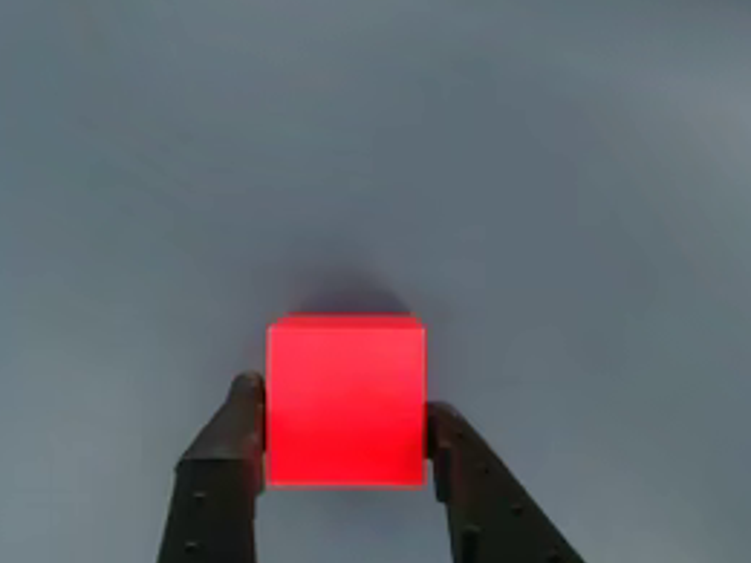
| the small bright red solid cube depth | 14.0 cm |
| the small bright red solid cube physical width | 3.1 cm |
